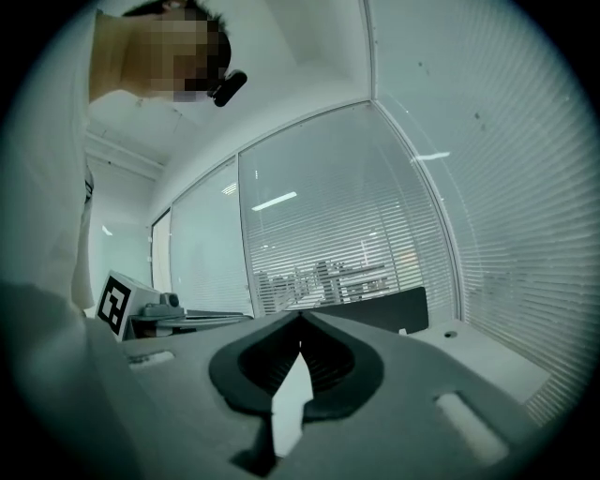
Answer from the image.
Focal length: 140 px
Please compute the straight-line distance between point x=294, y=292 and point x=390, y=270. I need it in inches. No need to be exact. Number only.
22
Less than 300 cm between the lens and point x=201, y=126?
yes
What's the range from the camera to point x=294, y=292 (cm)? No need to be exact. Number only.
80
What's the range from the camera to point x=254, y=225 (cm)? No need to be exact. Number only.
96
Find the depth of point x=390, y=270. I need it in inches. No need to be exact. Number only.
26
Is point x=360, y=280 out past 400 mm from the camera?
yes
